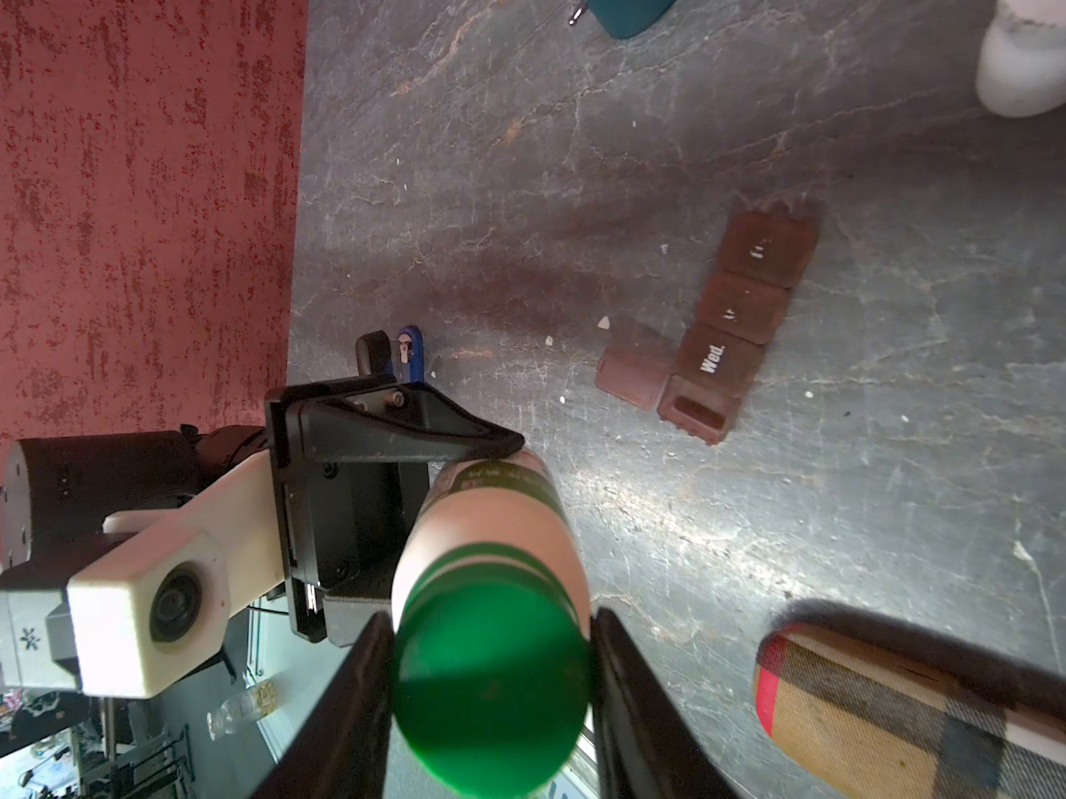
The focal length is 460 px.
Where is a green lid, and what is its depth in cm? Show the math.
Position in the image: (494, 655)
Opposite edges: (395, 680), (590, 680)
Apparent span = 590 - 395 = 195 px
Actual span: about 3.3 cm
Distance = focal length * actual span / apparent span = 460 * 3.3 / 195 = 7.8 cm
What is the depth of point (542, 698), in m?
0.077
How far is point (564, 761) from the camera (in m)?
0.077
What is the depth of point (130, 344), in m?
0.601
